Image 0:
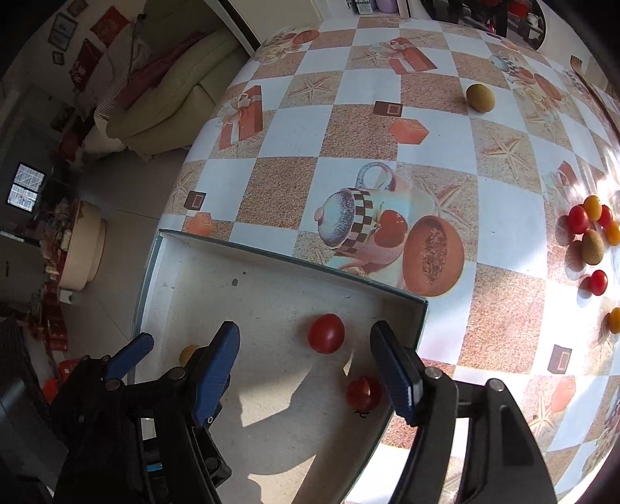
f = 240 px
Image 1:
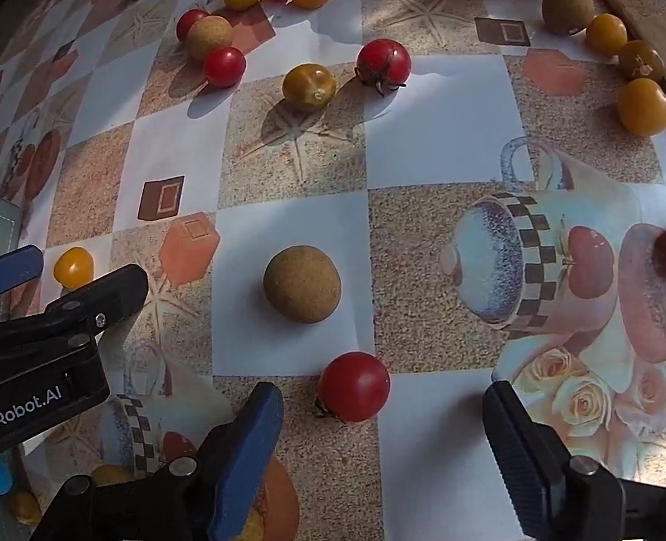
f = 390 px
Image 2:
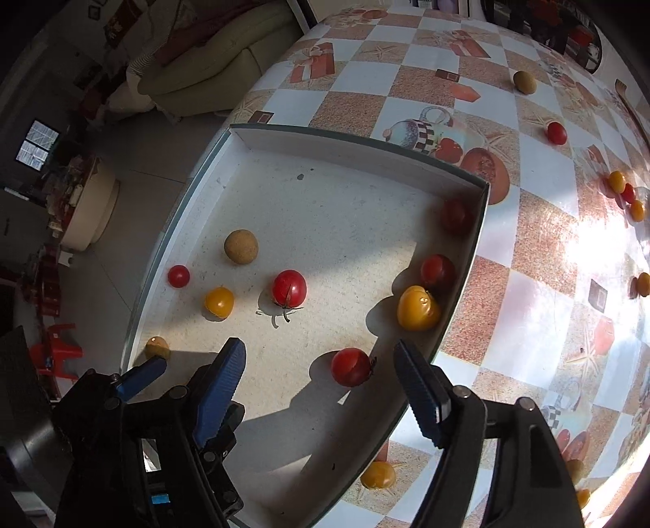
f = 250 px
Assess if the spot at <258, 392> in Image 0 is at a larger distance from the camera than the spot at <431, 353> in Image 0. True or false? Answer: True.
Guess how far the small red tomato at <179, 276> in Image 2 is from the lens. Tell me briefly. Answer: Approximately 7.4 inches.
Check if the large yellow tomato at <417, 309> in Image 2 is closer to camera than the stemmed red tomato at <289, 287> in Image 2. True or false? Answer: True.
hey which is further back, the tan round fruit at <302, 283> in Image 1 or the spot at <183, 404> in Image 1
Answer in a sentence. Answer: The spot at <183, 404> in Image 1 sits farther back.
